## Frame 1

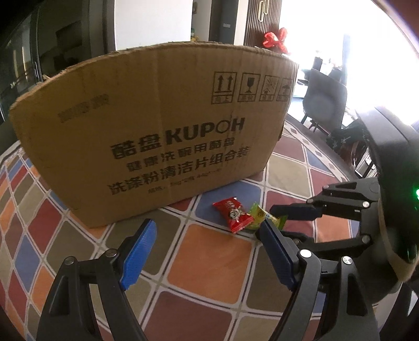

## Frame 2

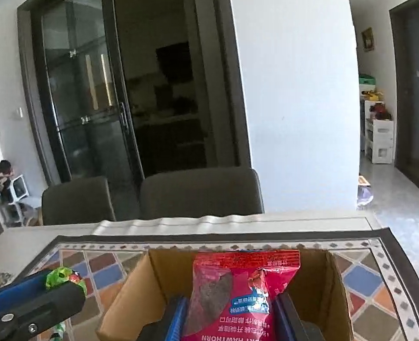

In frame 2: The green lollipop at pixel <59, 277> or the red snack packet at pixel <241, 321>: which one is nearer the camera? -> red snack packet
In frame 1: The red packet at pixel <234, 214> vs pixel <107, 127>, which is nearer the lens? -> pixel <107, 127>
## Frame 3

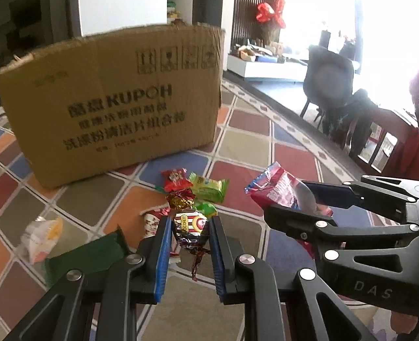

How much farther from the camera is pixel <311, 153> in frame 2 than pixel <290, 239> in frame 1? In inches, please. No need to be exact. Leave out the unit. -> 50
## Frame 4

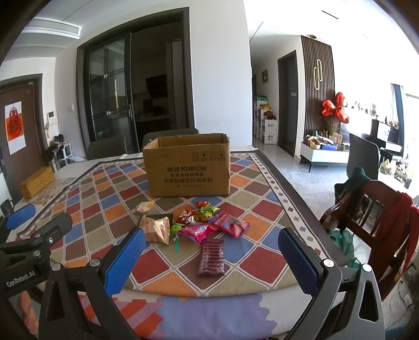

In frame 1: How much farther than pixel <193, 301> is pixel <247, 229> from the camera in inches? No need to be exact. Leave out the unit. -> 2
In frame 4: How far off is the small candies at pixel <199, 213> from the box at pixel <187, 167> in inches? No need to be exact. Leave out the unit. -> 5
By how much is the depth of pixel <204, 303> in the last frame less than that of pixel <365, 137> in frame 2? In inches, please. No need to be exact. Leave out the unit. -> 121
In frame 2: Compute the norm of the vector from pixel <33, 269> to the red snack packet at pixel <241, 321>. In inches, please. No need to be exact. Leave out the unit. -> 30
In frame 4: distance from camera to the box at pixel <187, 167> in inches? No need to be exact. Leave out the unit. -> 16
